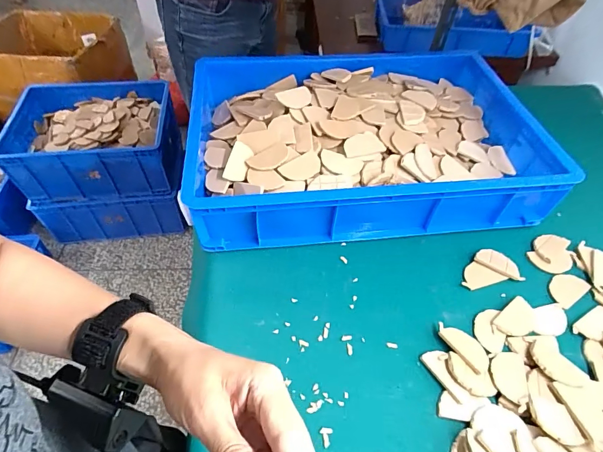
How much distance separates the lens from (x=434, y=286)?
571 mm

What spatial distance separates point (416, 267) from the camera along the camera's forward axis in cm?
59.1

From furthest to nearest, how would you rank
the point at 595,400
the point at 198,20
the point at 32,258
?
the point at 198,20 > the point at 595,400 > the point at 32,258

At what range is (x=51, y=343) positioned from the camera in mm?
271

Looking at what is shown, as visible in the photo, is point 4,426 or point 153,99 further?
point 153,99

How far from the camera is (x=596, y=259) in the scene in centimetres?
60.2

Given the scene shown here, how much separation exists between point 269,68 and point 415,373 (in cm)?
64.0

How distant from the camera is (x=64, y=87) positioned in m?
1.469

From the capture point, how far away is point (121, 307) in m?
0.277

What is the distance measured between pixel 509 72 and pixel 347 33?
57.6cm

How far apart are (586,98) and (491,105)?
35.2 centimetres

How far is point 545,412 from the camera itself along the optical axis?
1.463 ft

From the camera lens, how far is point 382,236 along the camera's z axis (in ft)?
2.054

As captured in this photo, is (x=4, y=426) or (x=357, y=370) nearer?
(x=4, y=426)

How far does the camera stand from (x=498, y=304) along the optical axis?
55.5 cm

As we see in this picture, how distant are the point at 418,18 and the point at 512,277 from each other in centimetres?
95.2

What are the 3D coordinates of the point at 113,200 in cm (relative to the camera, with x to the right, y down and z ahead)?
(-69.8, -9.4, 138.9)

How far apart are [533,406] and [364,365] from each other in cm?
20.5

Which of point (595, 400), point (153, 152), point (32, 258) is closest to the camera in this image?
point (32, 258)

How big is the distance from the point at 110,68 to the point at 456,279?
1675 millimetres

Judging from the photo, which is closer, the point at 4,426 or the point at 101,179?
the point at 4,426

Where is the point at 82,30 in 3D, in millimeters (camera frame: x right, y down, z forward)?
(-1121, -1002, 1912)

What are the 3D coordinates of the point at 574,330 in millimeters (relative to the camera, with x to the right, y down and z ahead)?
(391, 149, 534)
